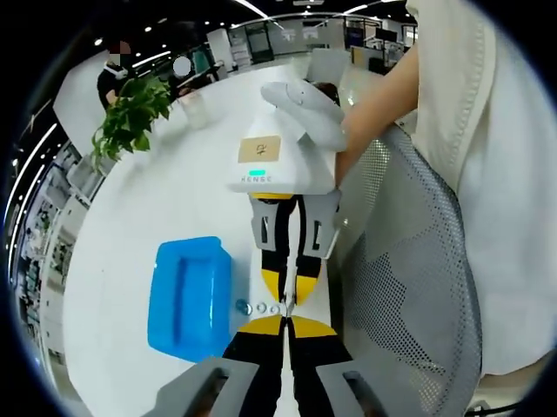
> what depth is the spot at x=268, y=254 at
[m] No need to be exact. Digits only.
0.18
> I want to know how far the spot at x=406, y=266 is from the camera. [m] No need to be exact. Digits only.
0.18
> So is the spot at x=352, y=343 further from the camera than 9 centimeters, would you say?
yes
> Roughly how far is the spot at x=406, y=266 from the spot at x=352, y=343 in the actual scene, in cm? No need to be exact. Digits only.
12
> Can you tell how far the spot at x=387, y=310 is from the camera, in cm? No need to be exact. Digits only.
19
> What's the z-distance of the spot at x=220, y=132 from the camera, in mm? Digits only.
494
